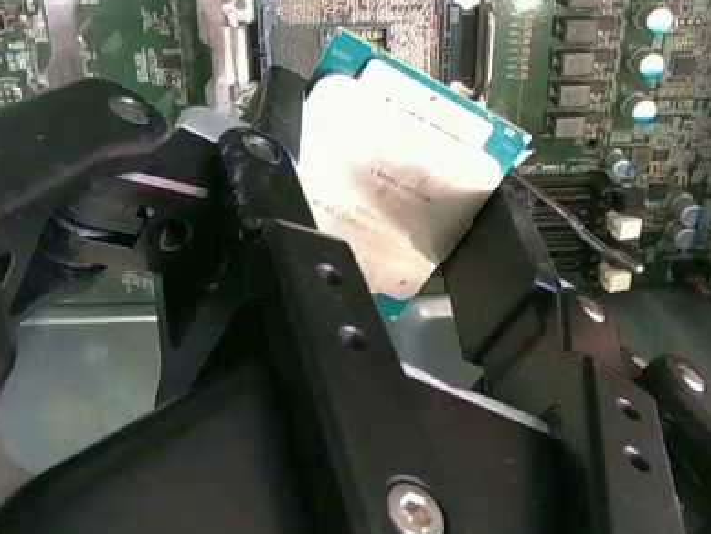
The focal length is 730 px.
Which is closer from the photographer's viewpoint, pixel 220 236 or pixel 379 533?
pixel 379 533

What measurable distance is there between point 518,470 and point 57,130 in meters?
0.073

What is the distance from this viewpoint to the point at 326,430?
70 millimetres

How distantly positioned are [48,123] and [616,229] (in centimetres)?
19.5

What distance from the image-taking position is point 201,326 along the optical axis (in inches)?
4.05

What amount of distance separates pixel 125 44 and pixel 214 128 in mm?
115

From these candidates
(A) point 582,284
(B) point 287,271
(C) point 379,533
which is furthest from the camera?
(A) point 582,284

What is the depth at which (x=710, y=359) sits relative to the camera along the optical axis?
0.783ft

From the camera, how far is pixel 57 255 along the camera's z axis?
0.333ft

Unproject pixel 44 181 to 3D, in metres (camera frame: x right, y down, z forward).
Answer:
(-0.037, -0.010, 0.086)

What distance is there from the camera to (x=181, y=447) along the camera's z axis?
69 millimetres

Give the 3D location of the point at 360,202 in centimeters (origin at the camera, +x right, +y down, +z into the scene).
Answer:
(0.1, -1.4, 15.1)

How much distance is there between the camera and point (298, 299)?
0.084 m

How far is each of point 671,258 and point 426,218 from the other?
0.154m

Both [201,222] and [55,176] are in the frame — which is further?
[201,222]

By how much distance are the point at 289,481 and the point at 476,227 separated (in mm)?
93

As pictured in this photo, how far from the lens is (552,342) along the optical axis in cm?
12.0

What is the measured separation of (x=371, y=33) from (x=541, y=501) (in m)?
0.167

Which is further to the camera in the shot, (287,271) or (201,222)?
(201,222)

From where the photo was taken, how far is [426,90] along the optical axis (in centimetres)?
14.1

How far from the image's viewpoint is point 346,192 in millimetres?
150

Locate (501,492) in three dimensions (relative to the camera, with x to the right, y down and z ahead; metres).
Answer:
(0.016, 0.025, 0.085)

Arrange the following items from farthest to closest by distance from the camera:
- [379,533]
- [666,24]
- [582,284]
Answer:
[582,284]
[666,24]
[379,533]
